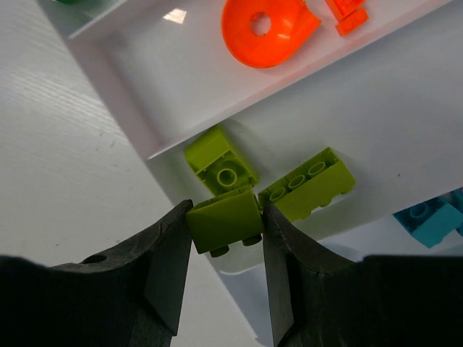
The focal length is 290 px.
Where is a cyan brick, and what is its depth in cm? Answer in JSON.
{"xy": [434, 213], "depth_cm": 18.7}
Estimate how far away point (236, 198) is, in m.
0.124
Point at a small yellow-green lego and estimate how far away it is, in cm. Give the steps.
Position in the image: (226, 220)
Opposite edges: (192, 236), (258, 210)
Apparent span = sqrt((258 - 192)^2 + (236 - 210)^2) = 71 px
Physical span ≈ 3.2 cm
Depth = focal length * physical span / apparent span = 290 * 3.2 / 71 = 13.1 cm
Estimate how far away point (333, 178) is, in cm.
17.8
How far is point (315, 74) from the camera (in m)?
0.185
